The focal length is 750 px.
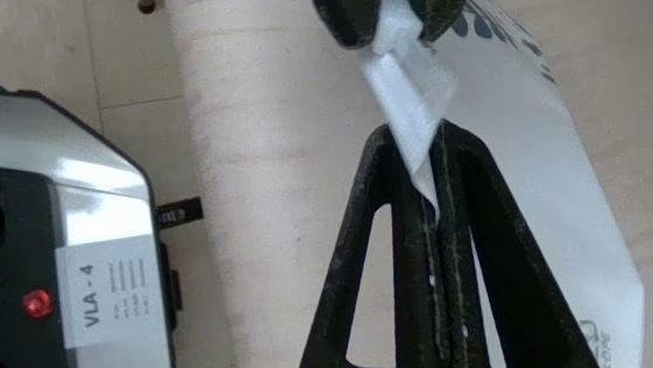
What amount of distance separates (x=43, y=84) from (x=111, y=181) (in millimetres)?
382

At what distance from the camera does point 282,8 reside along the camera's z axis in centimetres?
32.1

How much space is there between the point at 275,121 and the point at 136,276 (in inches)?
21.69

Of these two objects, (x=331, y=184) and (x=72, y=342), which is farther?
(x=72, y=342)

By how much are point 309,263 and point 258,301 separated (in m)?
0.024

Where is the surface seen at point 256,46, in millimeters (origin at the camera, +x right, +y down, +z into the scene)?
(-29, -59, 319)

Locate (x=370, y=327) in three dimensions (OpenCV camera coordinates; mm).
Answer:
(17, 54, 284)

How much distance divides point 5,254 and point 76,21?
0.477m

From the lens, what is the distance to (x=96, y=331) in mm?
799

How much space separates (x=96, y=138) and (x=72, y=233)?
0.358ft

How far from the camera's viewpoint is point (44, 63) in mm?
1140

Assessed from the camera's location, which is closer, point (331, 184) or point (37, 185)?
point (331, 184)

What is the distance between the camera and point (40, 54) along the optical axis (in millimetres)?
1143

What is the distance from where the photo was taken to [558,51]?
326 millimetres

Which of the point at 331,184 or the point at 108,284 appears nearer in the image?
the point at 331,184

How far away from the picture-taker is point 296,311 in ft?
0.973

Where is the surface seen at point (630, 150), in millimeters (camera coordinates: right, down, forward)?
(131, -15, 318)

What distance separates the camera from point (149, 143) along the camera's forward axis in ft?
3.693

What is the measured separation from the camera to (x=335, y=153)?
308mm

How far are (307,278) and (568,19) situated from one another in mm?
164

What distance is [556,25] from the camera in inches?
12.97
